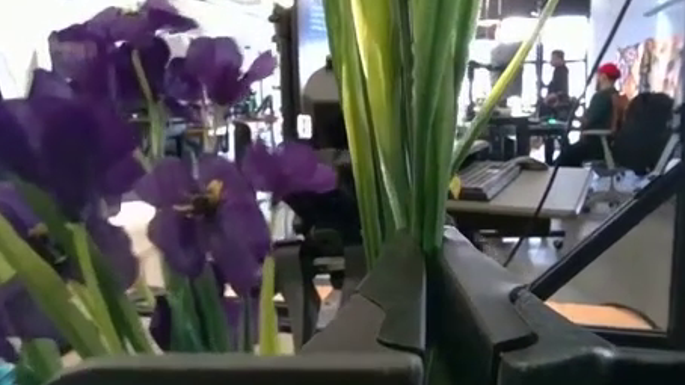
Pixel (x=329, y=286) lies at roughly 38 cm from the camera.
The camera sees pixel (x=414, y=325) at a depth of 6 cm.
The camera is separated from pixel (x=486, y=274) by 8 cm.
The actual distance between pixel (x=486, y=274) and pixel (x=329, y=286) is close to 31 cm.
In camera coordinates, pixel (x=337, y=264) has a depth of 38 cm.
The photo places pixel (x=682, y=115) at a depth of 46 cm.
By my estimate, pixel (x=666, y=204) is 50 cm from the camera.
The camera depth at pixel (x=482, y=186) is 121 cm.
